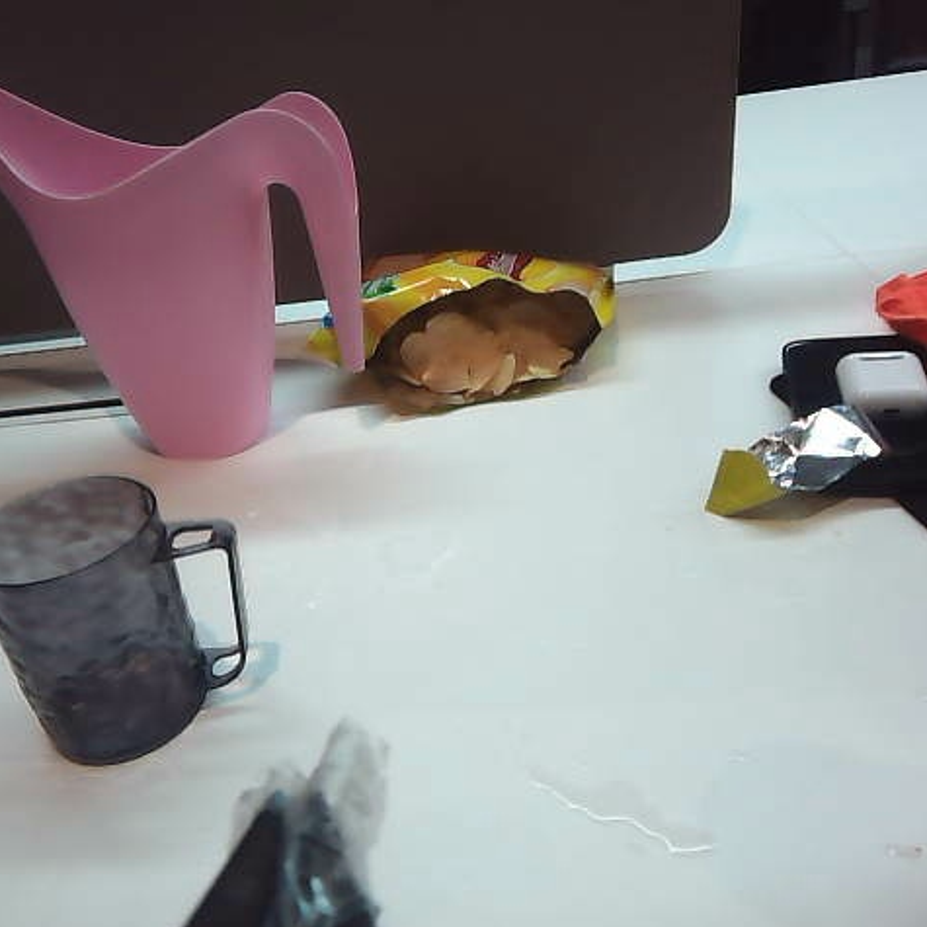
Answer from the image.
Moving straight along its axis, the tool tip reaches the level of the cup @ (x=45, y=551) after nine inches.
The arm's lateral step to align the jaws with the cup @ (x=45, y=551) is five inches left.
